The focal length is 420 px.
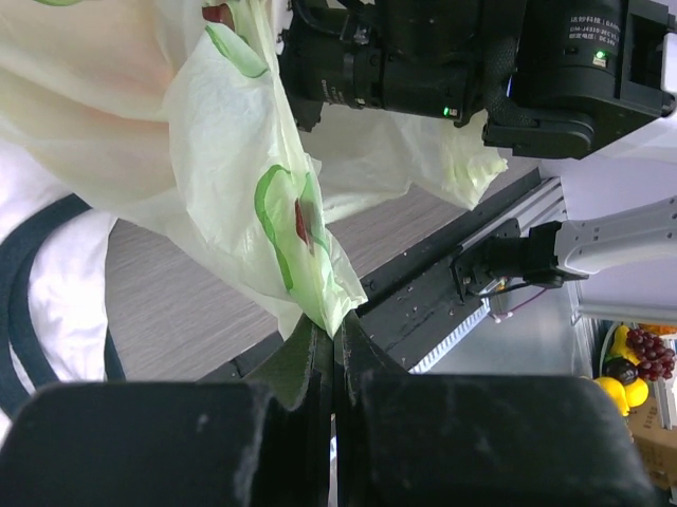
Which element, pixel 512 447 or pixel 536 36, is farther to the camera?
pixel 536 36

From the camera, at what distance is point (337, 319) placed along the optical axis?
0.119 m

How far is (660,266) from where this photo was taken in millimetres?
758

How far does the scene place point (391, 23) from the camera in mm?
196

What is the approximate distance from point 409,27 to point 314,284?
139 millimetres

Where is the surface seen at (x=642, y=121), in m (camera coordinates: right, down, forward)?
(0.155, -0.068, 0.209)

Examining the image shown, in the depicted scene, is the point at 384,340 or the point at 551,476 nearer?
the point at 551,476

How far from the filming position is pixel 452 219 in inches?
24.28

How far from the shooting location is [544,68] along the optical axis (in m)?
0.210

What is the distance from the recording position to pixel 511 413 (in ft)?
0.106

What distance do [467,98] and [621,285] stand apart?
790 mm

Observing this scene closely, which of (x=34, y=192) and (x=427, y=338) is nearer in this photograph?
(x=34, y=192)

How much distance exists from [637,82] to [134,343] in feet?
1.246

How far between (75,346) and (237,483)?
0.323 m

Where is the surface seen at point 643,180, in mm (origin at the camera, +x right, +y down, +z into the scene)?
(547, -136, 738)

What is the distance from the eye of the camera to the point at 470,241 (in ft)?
2.102

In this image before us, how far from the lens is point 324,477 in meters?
0.073

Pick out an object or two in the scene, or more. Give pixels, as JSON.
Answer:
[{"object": "plastic bag", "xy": [243, 158]}]
